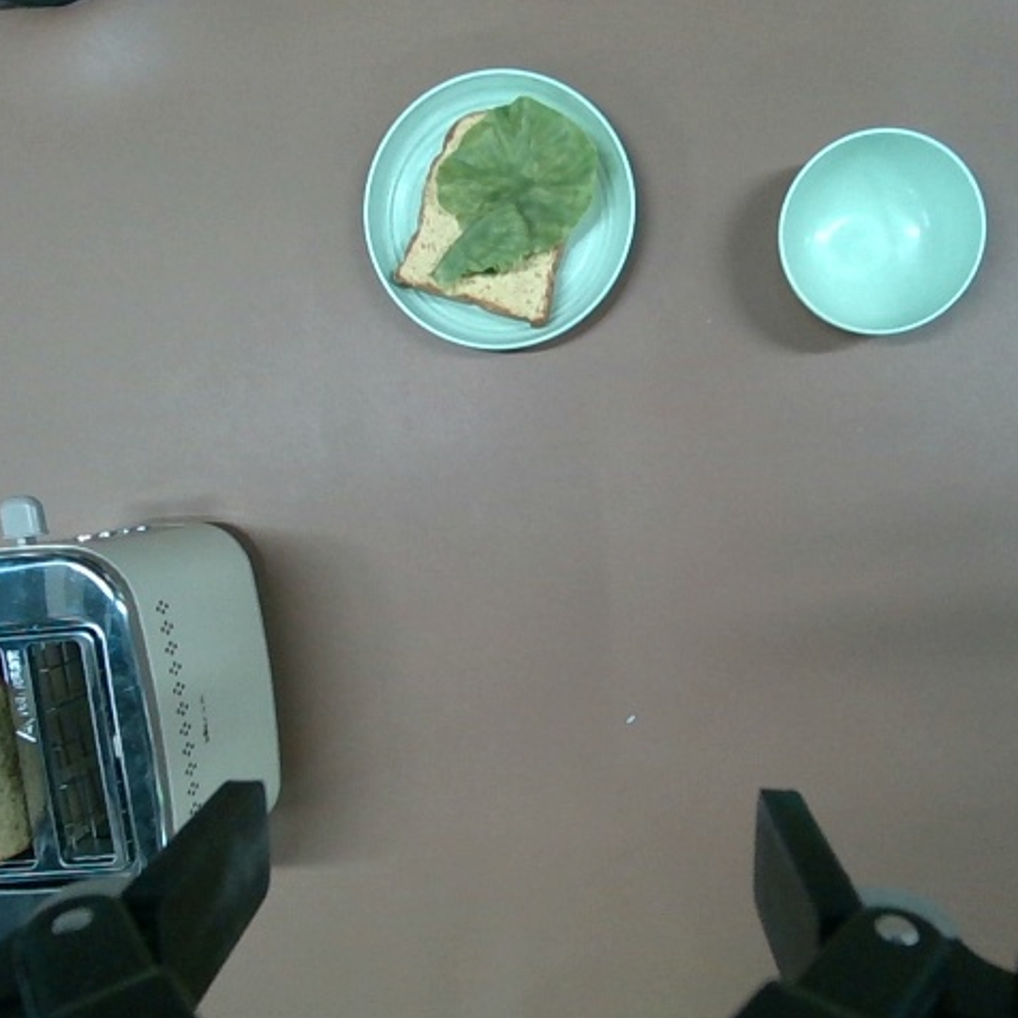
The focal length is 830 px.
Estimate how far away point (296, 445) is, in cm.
64.9
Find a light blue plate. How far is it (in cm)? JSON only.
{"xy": [604, 238], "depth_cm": 60.3}
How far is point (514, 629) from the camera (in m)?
0.646
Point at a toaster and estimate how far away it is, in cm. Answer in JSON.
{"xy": [122, 640], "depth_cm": 48.8}
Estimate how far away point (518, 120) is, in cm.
58.8
